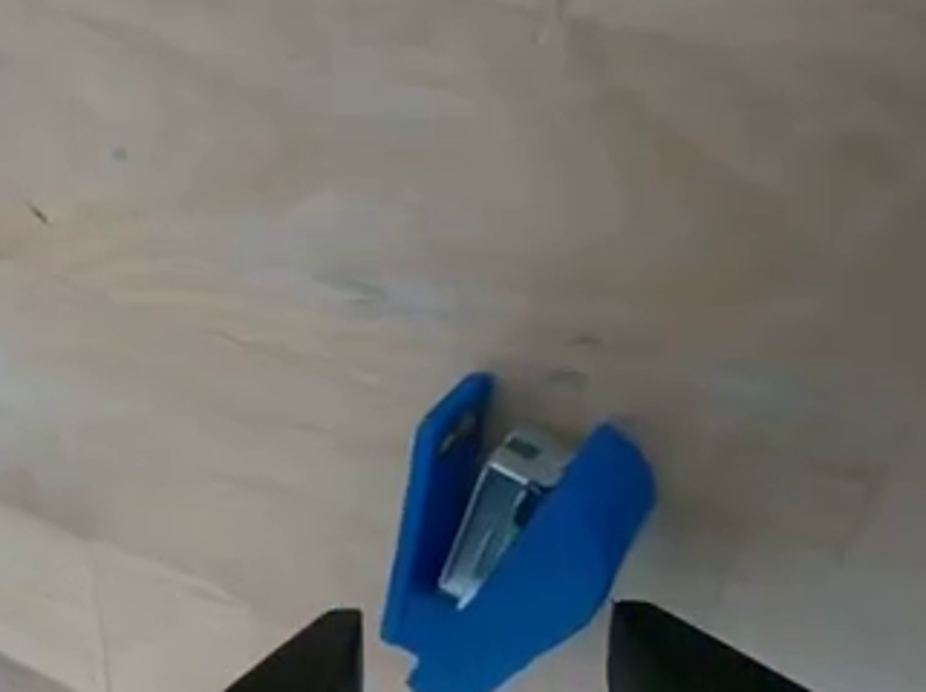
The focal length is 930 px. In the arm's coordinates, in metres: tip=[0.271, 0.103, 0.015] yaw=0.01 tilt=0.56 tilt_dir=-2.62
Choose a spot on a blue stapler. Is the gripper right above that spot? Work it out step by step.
Blue stapler: pixel (509, 534)
Spot straight below the gripper: (482, 638)
Offset right in the image ≈ 0.000 m
Offset up in the image ≈ 0.011 m
Image right, in the arm's axes = (cos(yaw), sin(yaw)) = (cos(0.01), sin(0.01)) = (1.000, 0.010)
Image up, in the arm's axes = (-sin(yaw), cos(yaw)) = (-0.010, 1.000)
Move = offset right × image right + offset up × image up = 0.000 × (1.000, 0.010) + 0.011 × (-0.010, 1.000) = (0.000, 0.011) m
Target = tip + move = (0.271, 0.103) + (0.000, 0.011) = (0.271, 0.114) m
Distance to move = √(0.000² + 0.011²) = 0.011 m
Lined up (within 0.02 m)? 0.011 < 0.02, so yes
